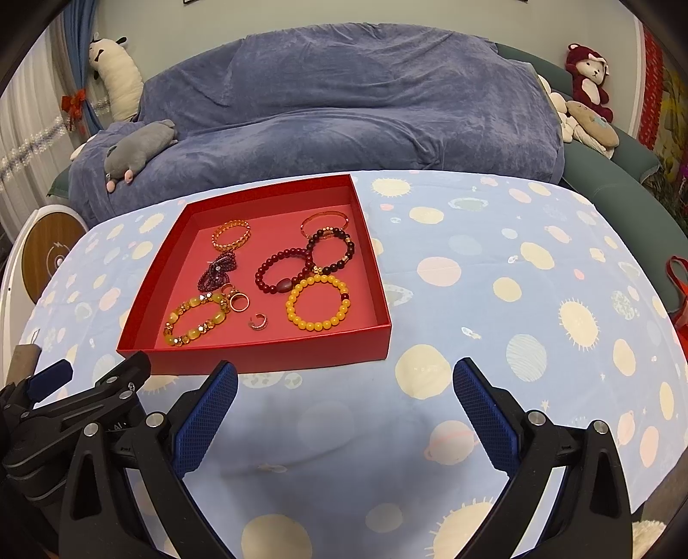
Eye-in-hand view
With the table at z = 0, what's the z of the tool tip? ~7.7 centimetres.
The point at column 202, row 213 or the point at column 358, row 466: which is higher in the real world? The point at column 202, row 213.
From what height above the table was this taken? ~19.9 centimetres.
